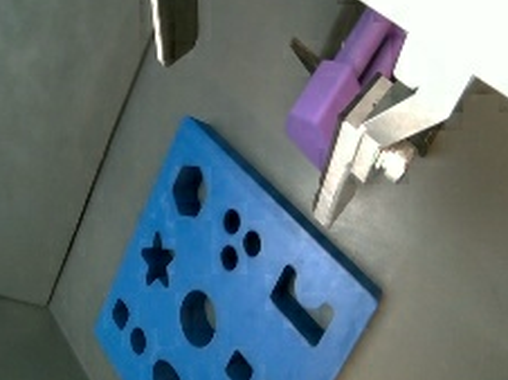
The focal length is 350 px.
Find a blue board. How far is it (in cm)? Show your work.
Location: (228, 320)
Edge pixels: (124, 257), (331, 379)
Apparent span = sqrt((331 - 124)^2 + (379 - 257)^2) = 240 px
Physical span ≈ 23.9 cm
Depth = focal length * physical span / apparent span = 350 * 23.9 / 240 = 34.9 cm
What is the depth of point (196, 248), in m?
0.359
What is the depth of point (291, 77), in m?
0.372
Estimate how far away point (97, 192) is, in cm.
50.1
